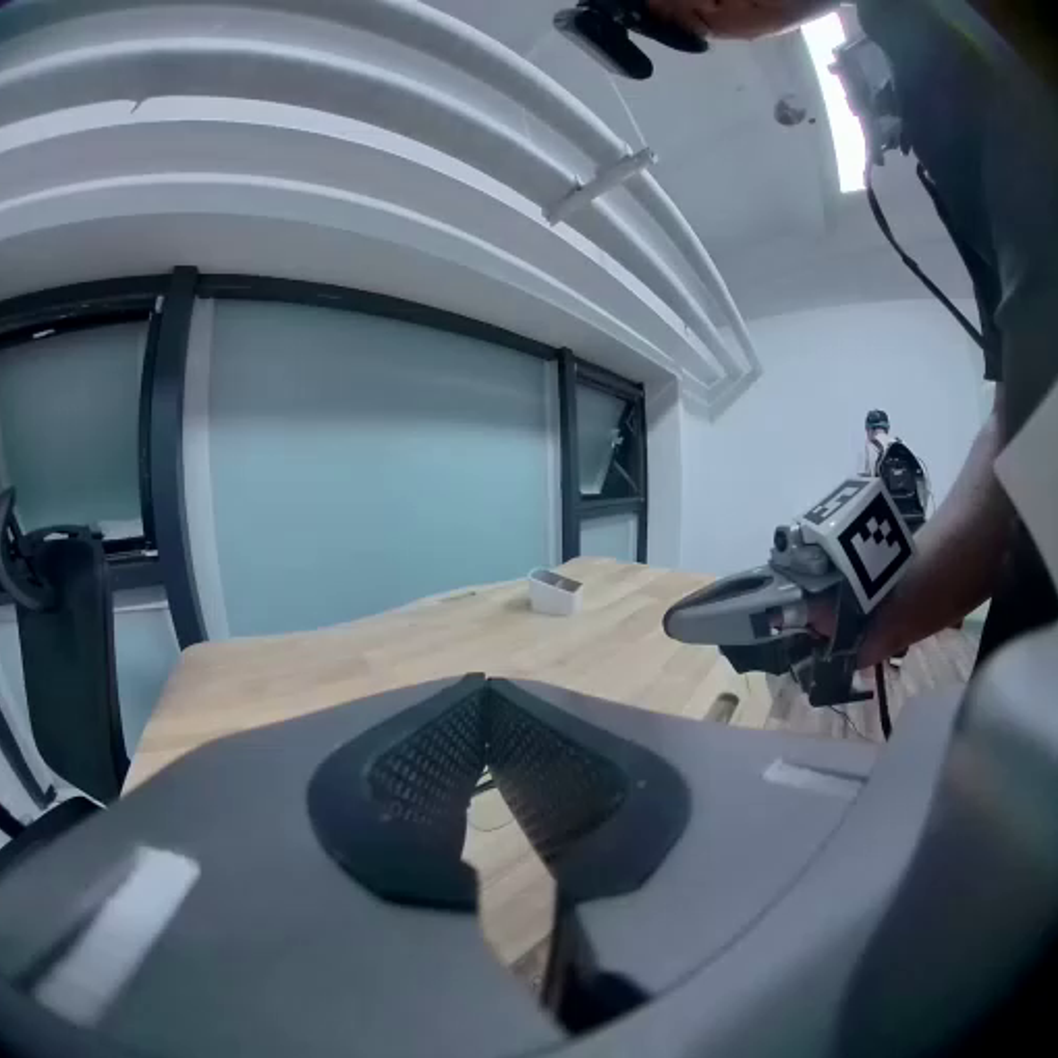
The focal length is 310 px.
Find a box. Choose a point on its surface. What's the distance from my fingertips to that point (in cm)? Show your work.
Where the fingertips would meet: at (506, 666), depth ~ 11.0 cm
Box: at (557, 590), depth ~ 73.7 cm
Forward = object depth - fingertip depth = 73.7 - 11.0 = 62.7 cm
Right of the fingertips ~ 16.7 cm
Down from the fingertips ~ 10.9 cm
Distance = sqrt(forward**2 + right**2 + down**2) = sqrt(62.7**2 + 16.7**2 + 10.9**2) = 65.8 cm
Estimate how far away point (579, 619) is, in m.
0.711
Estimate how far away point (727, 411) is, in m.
2.459
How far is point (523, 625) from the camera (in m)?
0.696
